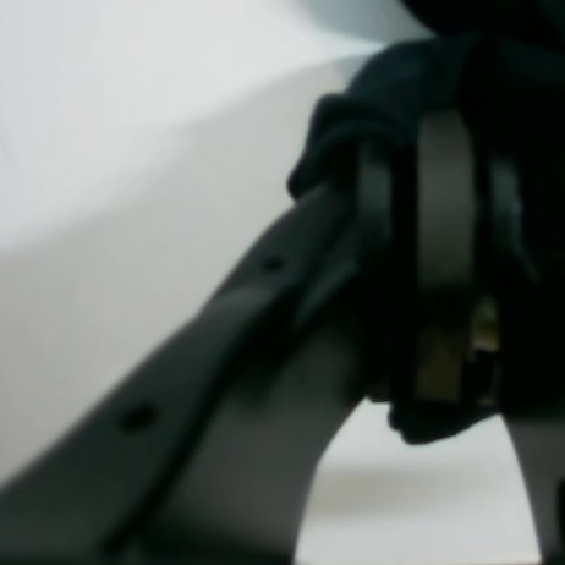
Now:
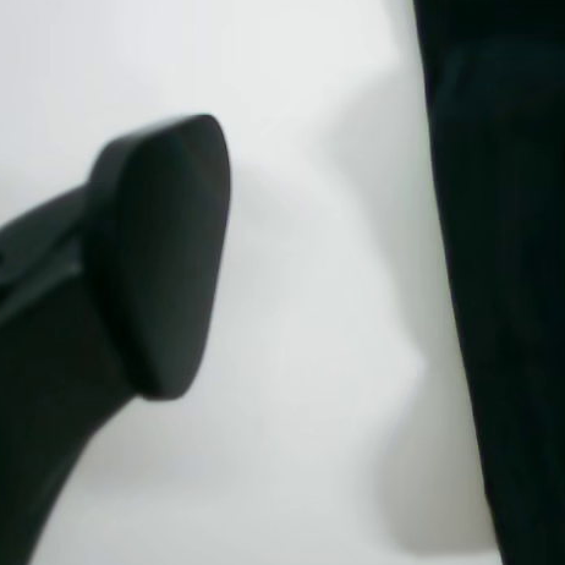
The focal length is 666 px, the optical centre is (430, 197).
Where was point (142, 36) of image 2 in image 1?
out of view
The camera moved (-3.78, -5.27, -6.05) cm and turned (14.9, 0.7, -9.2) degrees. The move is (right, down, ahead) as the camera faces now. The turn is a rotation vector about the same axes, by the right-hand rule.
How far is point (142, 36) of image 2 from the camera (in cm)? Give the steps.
Match in image 1: out of view, so can't triangulate
Depth ≈ 22.1 cm
